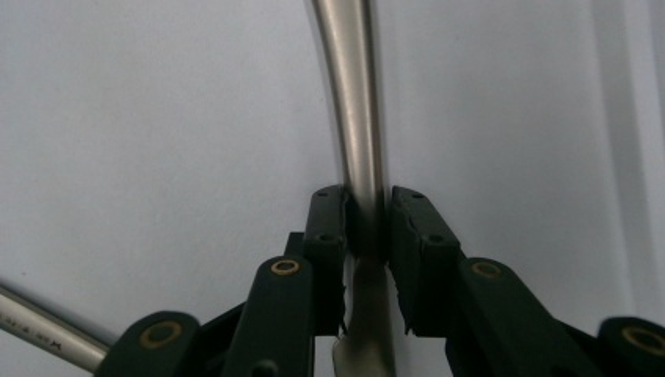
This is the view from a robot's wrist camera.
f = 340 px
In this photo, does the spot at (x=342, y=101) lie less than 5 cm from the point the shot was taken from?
No.
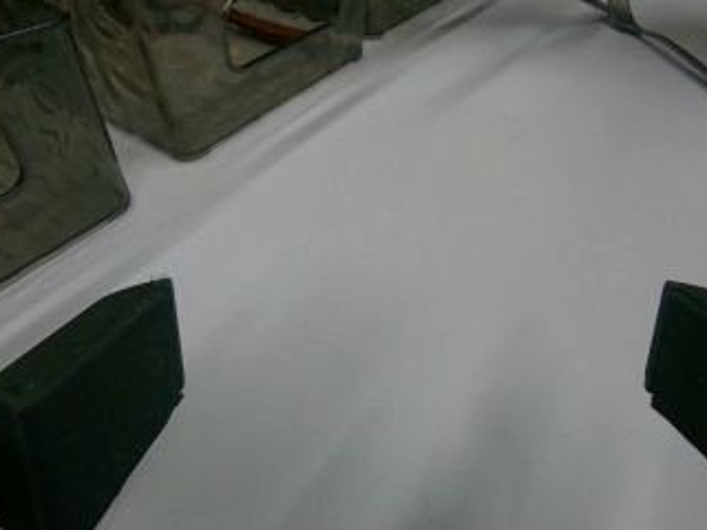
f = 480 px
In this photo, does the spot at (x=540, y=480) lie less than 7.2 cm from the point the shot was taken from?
No.
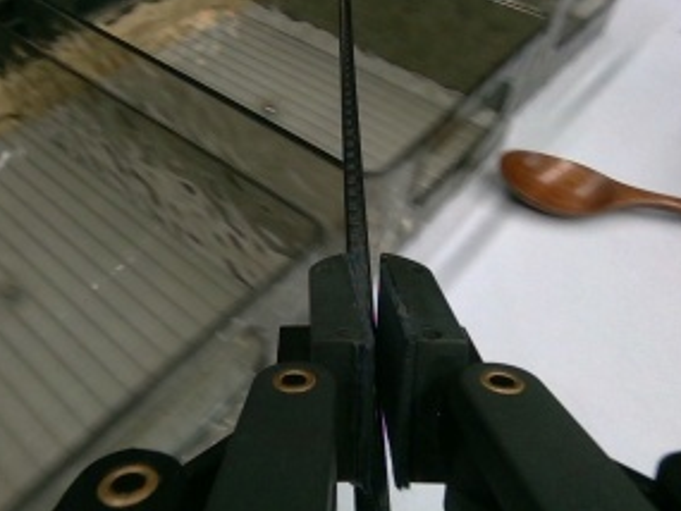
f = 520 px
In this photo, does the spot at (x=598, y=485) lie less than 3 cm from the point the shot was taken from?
No.
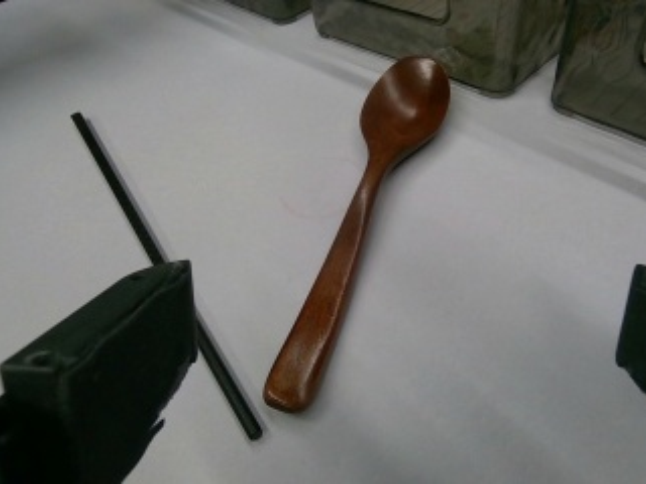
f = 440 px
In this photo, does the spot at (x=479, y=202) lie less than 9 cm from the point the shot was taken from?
No.
